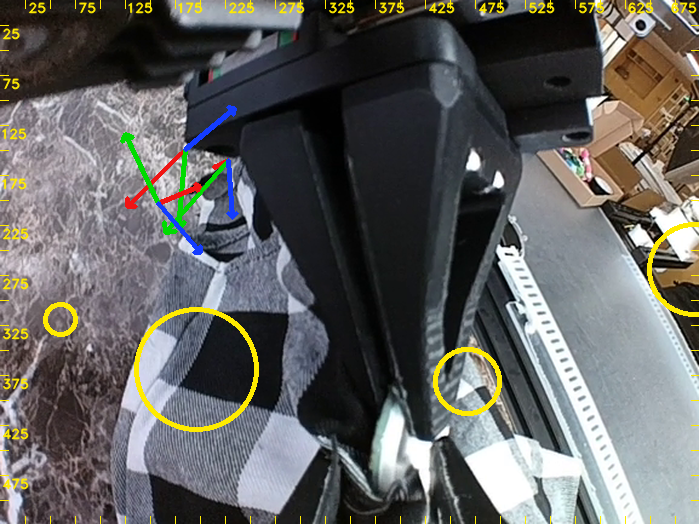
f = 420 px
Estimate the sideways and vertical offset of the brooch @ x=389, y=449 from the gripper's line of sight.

0.0 inches to the right / 0.4 inches up.

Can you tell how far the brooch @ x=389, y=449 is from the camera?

3.2 inches.

